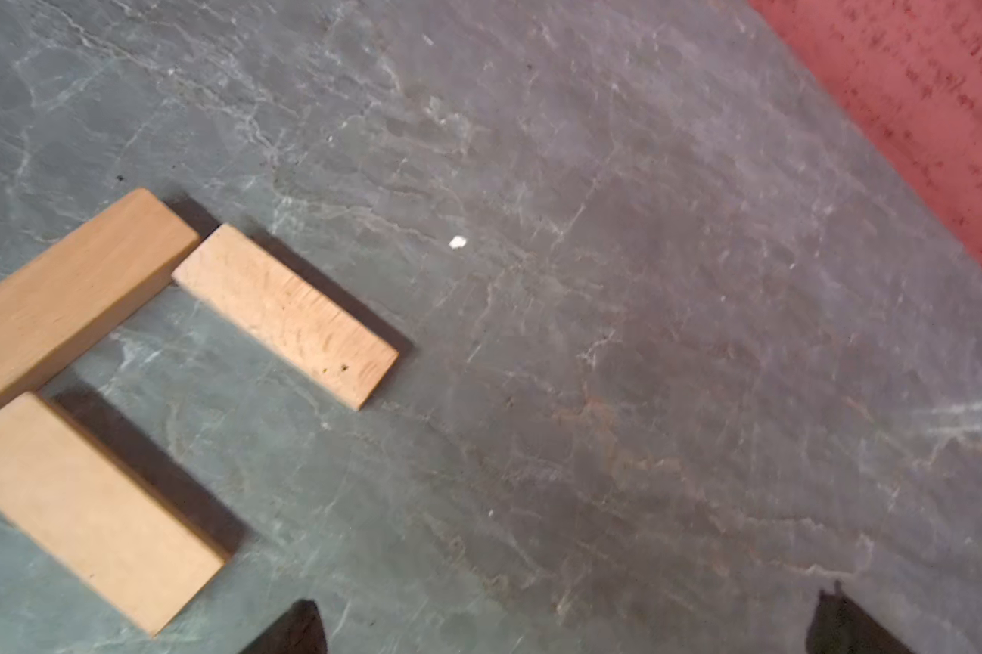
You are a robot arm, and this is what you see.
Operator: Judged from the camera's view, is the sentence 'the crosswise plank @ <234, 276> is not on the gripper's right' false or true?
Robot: True
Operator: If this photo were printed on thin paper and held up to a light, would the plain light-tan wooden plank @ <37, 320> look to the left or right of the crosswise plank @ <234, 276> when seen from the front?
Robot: Left
